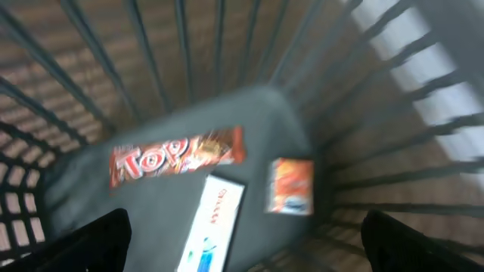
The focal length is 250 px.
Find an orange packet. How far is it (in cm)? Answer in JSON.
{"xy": [291, 185], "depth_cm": 33.2}
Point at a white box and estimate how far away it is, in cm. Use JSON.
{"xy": [212, 223], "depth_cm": 31.2}
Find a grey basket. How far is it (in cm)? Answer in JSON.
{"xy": [151, 45], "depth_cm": 21.6}
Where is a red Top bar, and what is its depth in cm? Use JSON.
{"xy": [178, 156], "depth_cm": 33.9}
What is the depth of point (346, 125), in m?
0.297
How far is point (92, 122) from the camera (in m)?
0.280
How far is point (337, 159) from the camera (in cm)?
33.2
